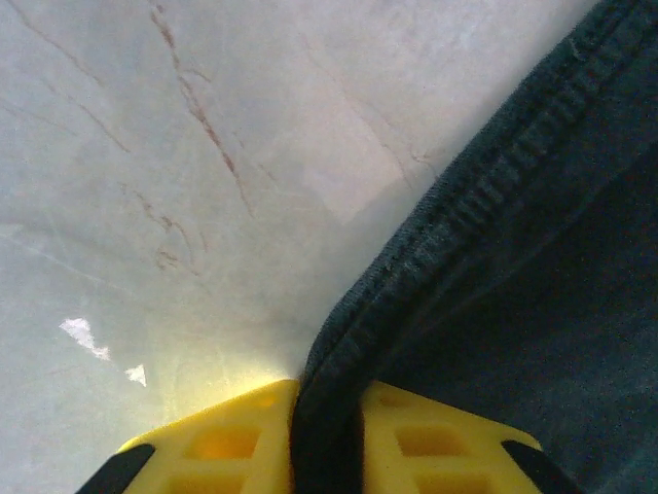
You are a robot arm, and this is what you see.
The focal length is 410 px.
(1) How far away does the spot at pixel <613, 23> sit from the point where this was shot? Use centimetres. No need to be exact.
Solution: Estimated at 7 cm.
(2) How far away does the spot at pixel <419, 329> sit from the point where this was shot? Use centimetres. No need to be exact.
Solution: Estimated at 9 cm.
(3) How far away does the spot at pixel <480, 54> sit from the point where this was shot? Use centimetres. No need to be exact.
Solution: Estimated at 7 cm.
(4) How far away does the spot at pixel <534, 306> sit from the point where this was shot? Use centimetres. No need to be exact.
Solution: Estimated at 10 cm.
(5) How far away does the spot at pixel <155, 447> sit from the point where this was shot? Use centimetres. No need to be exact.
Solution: Estimated at 6 cm.
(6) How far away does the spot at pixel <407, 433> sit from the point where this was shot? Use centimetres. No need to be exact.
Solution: Estimated at 7 cm.
